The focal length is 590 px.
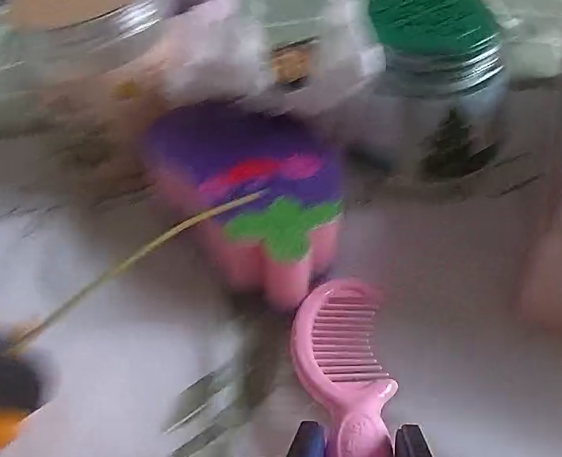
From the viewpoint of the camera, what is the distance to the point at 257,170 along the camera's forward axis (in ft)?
0.768

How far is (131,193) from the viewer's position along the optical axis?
0.282 meters

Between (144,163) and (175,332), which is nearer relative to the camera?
(175,332)

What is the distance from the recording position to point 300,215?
0.704ft

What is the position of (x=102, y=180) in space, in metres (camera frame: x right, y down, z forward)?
(-0.088, -0.025, 0.282)

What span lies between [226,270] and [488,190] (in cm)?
13.0

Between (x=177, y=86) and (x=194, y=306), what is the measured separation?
0.305 feet

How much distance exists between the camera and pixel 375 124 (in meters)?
0.249

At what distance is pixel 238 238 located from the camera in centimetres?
21.1

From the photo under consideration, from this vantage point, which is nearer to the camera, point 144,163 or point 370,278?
point 370,278

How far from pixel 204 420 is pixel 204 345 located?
3.1cm

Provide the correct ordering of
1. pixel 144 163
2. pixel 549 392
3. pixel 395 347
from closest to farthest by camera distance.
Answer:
pixel 549 392
pixel 395 347
pixel 144 163

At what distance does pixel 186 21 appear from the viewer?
310mm

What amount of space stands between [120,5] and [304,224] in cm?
12.1

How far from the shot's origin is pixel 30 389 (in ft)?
0.499

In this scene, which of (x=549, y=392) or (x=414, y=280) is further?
(x=414, y=280)

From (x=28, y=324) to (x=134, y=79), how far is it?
113 mm

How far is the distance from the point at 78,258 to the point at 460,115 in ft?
0.583

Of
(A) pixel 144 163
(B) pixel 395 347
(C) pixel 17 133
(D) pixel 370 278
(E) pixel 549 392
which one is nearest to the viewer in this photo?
(E) pixel 549 392

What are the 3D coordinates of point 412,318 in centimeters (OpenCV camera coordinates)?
(5.0, 3.4, 21.8)

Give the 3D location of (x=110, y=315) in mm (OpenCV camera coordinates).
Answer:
(-70, 34, 230)

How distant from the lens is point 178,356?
21.3cm

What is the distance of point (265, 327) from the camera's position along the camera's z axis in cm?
21.9
